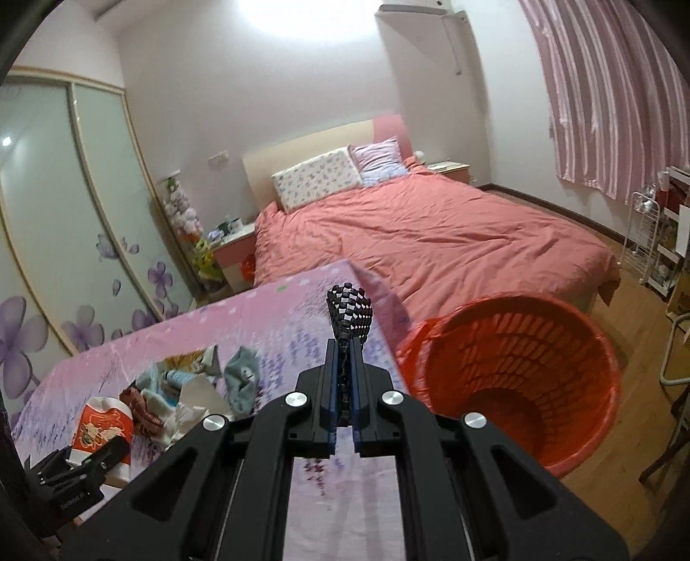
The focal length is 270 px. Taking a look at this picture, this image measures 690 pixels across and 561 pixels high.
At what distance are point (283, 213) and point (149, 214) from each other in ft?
3.993

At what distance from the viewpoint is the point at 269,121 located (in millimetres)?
1954

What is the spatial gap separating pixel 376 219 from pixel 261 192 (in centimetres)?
118.3

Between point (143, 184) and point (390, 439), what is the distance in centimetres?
259.2

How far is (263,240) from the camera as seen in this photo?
1.647 meters

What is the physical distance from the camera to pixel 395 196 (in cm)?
174.3

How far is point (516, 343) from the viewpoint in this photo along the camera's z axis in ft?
1.206

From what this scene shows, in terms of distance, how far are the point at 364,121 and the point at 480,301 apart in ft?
7.490

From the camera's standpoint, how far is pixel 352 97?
79.64 inches

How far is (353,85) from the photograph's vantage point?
196.8 cm

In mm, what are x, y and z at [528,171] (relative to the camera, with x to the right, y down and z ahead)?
(1948, -1159, 2161)

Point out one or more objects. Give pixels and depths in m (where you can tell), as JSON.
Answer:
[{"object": "white rack", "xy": [646, 242]}, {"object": "cup", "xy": [99, 423]}, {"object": "bed", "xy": [431, 233], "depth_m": 1.151}, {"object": "red mesh basket", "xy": [517, 367]}]

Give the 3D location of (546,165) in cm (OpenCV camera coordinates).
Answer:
(198.9, -114.3, 188.8)

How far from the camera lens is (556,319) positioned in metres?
0.299

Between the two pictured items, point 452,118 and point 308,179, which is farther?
point 452,118

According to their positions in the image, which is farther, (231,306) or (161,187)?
(161,187)

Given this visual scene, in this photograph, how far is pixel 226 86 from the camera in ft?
5.546

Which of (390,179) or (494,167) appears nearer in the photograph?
(390,179)
